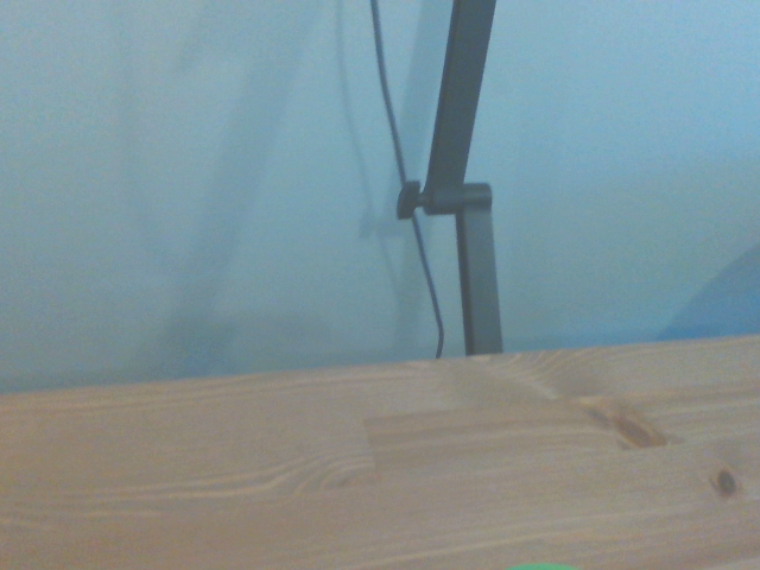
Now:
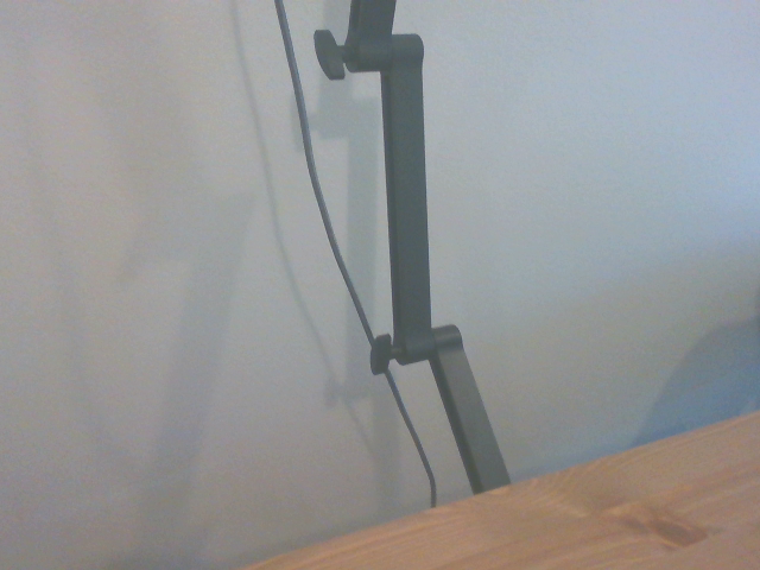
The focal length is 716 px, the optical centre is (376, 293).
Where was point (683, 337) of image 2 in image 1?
[744, 240]
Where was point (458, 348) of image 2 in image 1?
[485, 209]
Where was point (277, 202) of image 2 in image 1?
[340, 22]
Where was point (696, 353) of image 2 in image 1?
[753, 258]
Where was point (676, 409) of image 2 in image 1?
[715, 307]
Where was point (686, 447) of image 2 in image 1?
[682, 355]
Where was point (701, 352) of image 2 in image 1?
[759, 257]
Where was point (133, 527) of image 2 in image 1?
[166, 308]
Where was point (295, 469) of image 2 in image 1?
[320, 288]
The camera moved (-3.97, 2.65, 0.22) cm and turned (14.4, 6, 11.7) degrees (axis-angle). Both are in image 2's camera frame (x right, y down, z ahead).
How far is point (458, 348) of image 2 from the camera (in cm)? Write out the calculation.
Match in image 1: (485, 209)
Lens distortion: small
Corrected for the turn = (485, 209) rotated by (-14.4, -6, -11.7) degrees = (409, 376)
Shift in x = 409 − 458 = -49 px
Pixels from centre = 409 − 376 = 33 px
Depth = (focal length × move right − pixels from centre × move ahead) / shift = (716 × (-3.97) − 33 × 0.22) / (-49) = (-2842.52 − 7.26) / (-49) = -2849.78 / (-49) = 58.2 cm
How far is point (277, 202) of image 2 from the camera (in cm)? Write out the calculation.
Match in image 1: (340, 22)
Lens distortion: small
Corrected for the turn = (340, 22) rotated by (-14.4, -6, -11.7) degrees = (234, 230)
Shift in x = 234 − 277 = -43 px
Pixels from centre = 234 − 376 = -142 px
Depth = (focal length × move right − pixels from centre × move ahead) / shift = (716 × (-3.97) − (-142) × 0.22) / (-43) = (-2842.52 − (-31.24)) / (-43) = -2811.28 / (-43) = 65.4 cm
